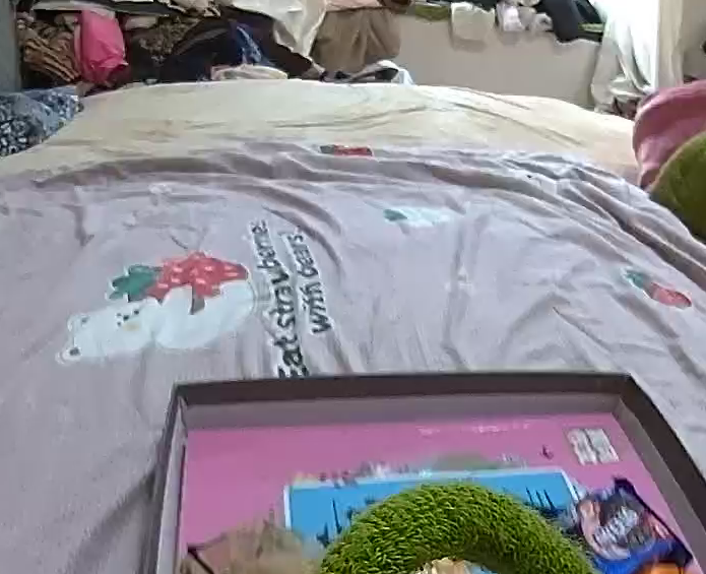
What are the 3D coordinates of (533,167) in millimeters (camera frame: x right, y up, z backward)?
(260, 185, -888)

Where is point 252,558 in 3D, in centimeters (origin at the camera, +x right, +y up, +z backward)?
(-4.1, -10.8, -23.4)

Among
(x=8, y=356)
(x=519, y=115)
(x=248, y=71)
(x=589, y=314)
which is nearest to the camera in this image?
(x=8, y=356)

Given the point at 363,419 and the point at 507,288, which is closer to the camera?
the point at 363,419

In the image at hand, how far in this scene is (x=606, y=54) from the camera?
8.804 feet

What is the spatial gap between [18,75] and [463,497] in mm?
1679

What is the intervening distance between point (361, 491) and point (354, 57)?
2.431 metres

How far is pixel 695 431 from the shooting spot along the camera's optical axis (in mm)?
396

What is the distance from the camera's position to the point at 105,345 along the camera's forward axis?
43.6 centimetres

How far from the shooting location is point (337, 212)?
66.4 centimetres

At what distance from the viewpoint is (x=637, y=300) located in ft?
1.774

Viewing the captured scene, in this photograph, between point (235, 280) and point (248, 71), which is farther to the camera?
point (248, 71)

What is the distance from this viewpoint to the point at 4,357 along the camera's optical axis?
0.419m

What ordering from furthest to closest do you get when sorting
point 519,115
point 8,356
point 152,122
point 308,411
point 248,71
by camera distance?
1. point 248,71
2. point 519,115
3. point 152,122
4. point 8,356
5. point 308,411

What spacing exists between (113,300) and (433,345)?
0.851 feet

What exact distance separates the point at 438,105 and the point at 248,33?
100.8cm

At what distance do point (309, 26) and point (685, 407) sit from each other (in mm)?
2149

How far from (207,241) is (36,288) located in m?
0.168

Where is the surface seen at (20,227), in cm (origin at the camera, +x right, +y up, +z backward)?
(-36.3, 8.6, -63.2)

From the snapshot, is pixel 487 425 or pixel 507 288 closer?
pixel 487 425

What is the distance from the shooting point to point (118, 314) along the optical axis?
1.552 ft

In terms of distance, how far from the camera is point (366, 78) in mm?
2296

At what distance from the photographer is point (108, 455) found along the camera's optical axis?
0.337 metres
